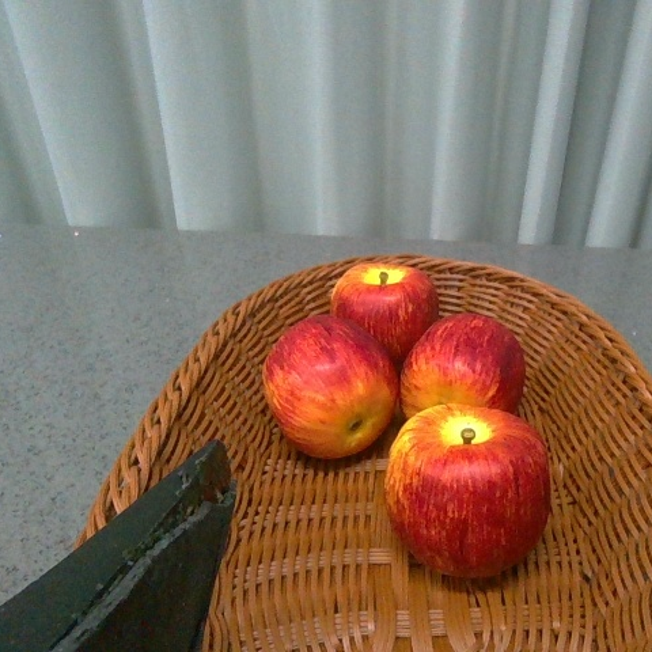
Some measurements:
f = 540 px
| fingertips → the apple at x=332, y=383 | 0.17 meters |
| the basket at x=315, y=573 left-right relation to gripper | left |
| end effector approach distance the basket at x=315, y=573 | 0.07 meters |
| vertical aim offset for the basket at x=315, y=573, gripper frame | down: 0.14 meters |
